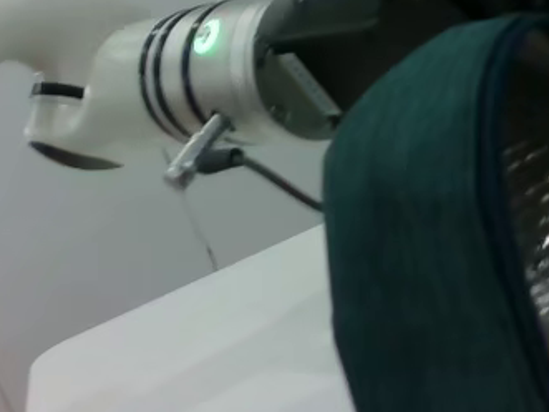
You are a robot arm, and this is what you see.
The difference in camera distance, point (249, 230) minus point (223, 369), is 0.93 m.
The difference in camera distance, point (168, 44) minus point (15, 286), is -1.18 m.
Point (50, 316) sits 1.52 m from the camera.
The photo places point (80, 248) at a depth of 1.51 m.
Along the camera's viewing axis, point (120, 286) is 1.53 m out.
